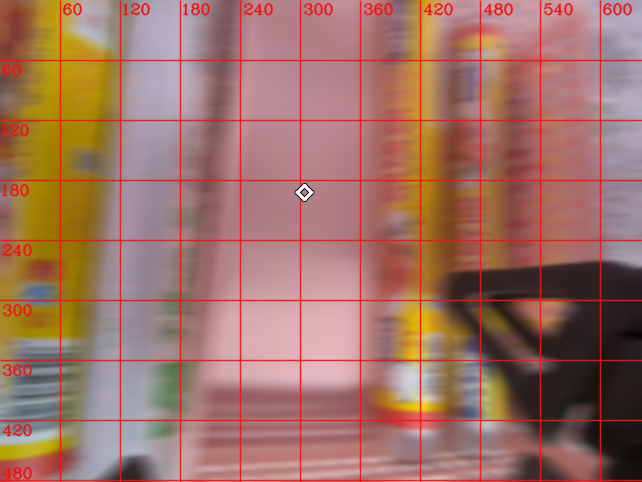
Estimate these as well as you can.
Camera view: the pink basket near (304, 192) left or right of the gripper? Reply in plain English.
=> From what I can see, left.
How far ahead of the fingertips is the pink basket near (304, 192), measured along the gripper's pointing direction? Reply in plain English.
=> 0.187 m in the pointing direction.
